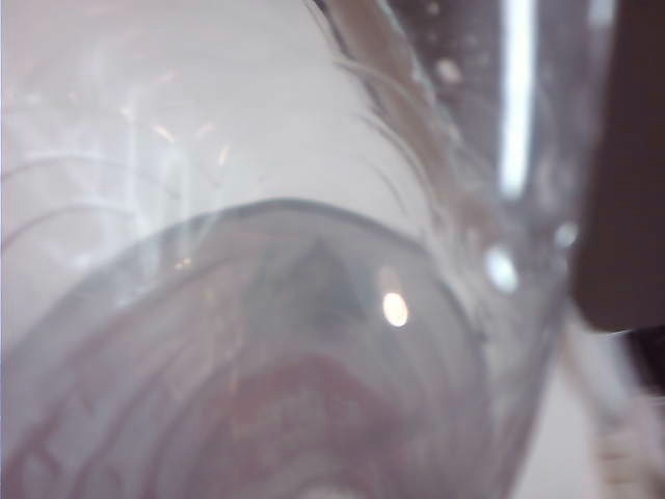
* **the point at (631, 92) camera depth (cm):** 49.1
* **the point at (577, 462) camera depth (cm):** 60.5
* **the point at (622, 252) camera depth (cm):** 62.3
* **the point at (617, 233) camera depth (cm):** 60.7
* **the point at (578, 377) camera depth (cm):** 72.3
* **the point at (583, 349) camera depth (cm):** 77.2
